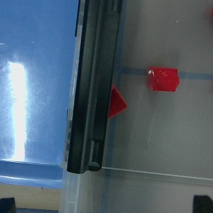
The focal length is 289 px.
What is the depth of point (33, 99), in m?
0.435
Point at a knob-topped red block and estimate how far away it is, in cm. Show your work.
Pixel: (162, 78)
Edge pixels: (162, 90), (163, 67)
Span in pixels = √((163 − 162)² + (90 − 67)²) = 23 px
Physical span ≈ 3.2 cm
Depth = focal length × physical span ÷ span in pixels = 289 × 3.2 ÷ 23 = 40.2 cm
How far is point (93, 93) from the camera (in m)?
0.256
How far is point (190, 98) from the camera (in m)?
0.433
